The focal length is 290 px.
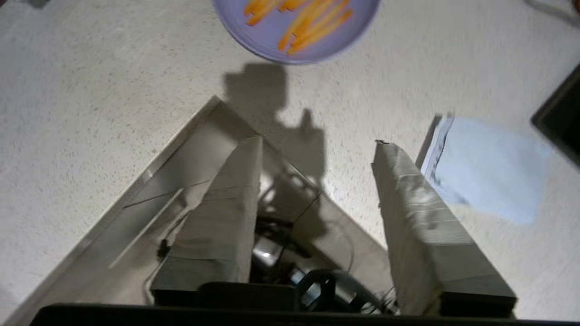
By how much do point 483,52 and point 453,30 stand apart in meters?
0.050

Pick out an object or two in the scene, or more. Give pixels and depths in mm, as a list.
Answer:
- plate (272, 38): 347 mm
- pale blue sheet (489, 168): 369 mm

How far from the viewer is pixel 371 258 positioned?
1.250 feet

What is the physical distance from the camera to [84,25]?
326mm

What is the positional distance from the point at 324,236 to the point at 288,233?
46 millimetres

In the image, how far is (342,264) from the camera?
1.263 feet

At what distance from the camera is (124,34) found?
1.080 ft

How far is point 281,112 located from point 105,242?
0.860ft

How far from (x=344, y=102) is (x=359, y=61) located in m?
0.055

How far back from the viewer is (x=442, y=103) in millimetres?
368

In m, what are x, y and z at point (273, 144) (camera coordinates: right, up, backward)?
(-0.021, 0.023, -0.354)

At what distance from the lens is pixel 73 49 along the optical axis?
327mm

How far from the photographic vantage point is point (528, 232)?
38.0 centimetres

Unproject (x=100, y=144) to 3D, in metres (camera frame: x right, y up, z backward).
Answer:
(-0.219, 0.022, -0.333)

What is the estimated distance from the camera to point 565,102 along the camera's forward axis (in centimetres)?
37.1
